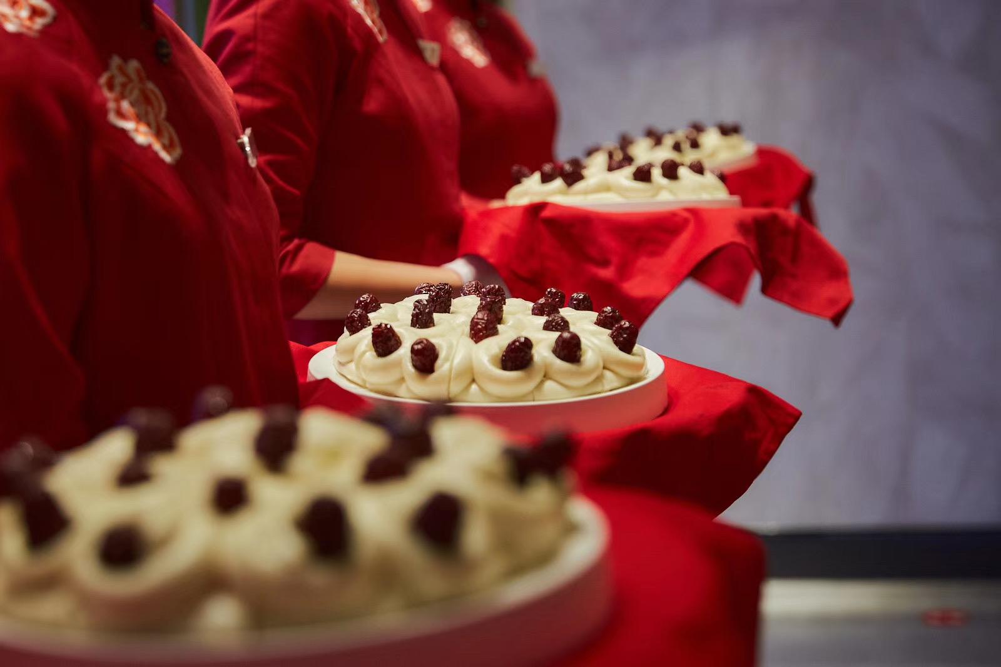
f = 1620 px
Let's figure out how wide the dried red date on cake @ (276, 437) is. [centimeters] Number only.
2.1
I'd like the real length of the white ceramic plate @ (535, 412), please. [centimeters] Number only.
26.2
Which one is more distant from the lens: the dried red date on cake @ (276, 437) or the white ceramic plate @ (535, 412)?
white ceramic plate
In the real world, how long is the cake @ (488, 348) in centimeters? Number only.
23.5
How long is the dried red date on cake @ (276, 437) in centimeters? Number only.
3.6
